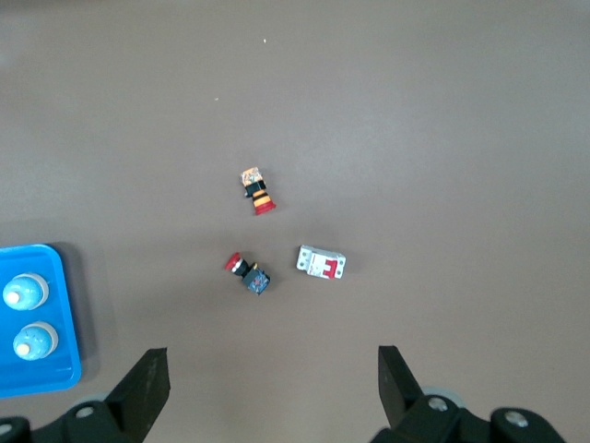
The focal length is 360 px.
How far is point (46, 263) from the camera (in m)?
0.63
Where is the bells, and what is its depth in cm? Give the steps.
Pixel: (25, 293)
Edge pixels: (12, 279), (39, 305)
Size in pixels = sqrt((39 - 12)^2 + (305 - 279)^2) = 37 px
True size: about 6.2 cm
Distance from the camera = focal length * true size / size in pixels = 360 * 6.2 / 37 = 60.3 cm
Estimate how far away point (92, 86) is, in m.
0.60
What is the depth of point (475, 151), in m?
0.63
